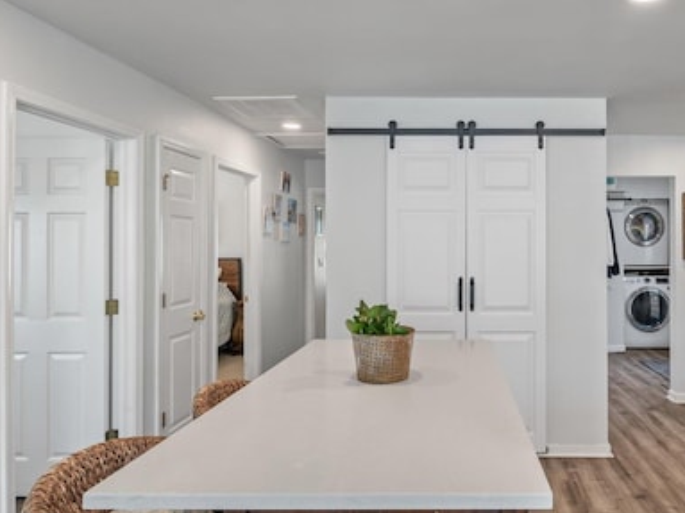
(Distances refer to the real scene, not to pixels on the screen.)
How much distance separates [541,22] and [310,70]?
4.56 feet

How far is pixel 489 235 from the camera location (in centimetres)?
370

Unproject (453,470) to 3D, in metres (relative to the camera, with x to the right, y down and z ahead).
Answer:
(0.21, 0.41, 1.08)

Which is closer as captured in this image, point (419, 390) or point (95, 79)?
point (419, 390)

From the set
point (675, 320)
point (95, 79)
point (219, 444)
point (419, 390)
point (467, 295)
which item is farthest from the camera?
point (675, 320)

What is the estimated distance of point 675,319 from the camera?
4.79 m

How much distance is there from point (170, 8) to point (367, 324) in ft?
5.44

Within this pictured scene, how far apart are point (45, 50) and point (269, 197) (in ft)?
9.77

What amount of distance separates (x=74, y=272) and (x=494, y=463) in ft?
9.68

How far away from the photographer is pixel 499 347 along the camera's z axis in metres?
3.68

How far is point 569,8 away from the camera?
2266mm

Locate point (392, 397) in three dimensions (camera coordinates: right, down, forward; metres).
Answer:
(0.15, 0.40, 1.64)

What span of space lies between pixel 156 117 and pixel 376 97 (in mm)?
1368

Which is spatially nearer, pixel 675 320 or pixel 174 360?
pixel 174 360

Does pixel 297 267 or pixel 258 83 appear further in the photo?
pixel 297 267

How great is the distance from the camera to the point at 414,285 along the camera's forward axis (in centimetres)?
378

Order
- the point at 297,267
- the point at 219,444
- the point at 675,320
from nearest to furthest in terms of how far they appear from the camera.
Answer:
the point at 219,444, the point at 675,320, the point at 297,267

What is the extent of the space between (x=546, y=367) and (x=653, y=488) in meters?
0.95

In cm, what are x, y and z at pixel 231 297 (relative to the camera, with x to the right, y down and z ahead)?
(-116, 45, 651)

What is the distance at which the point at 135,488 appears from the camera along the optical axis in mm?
1082

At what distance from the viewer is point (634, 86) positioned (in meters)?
3.33

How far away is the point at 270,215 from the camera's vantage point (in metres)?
5.70

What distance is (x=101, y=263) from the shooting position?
344cm
